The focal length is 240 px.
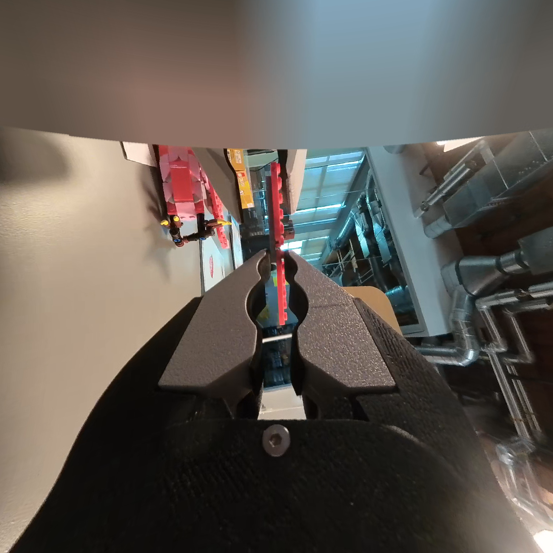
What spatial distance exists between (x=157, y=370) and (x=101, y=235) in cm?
10.2

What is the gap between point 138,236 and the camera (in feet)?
0.557

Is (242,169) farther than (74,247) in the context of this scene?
Yes

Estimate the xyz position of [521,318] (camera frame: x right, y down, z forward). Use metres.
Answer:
(2.615, 0.439, 2.550)

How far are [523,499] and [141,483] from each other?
3.539 m

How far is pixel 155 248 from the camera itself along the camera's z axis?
0.633 ft

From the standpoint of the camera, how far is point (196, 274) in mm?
284

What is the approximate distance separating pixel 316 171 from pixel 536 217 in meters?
3.325

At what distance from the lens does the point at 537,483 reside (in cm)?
218.5

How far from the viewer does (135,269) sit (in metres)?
0.161

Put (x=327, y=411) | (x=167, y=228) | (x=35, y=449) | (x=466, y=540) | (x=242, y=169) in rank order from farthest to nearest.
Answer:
(x=242, y=169) > (x=167, y=228) > (x=35, y=449) > (x=327, y=411) > (x=466, y=540)

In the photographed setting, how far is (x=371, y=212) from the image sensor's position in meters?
4.161

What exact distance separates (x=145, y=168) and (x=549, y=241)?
2.659m

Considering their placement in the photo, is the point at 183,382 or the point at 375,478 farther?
the point at 183,382

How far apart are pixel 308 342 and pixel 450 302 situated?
3.439m

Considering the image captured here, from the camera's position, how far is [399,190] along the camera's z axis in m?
3.219

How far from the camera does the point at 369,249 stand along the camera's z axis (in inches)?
185.48

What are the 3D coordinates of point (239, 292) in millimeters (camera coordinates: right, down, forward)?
(-15, 6, 99)

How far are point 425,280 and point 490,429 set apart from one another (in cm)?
179.1

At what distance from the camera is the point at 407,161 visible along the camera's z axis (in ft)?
10.903

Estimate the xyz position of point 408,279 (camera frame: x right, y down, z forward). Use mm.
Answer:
(1641, 29, 2977)

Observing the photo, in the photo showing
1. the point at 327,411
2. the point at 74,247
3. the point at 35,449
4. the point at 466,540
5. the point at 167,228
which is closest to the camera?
the point at 466,540

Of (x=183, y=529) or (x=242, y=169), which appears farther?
(x=242, y=169)
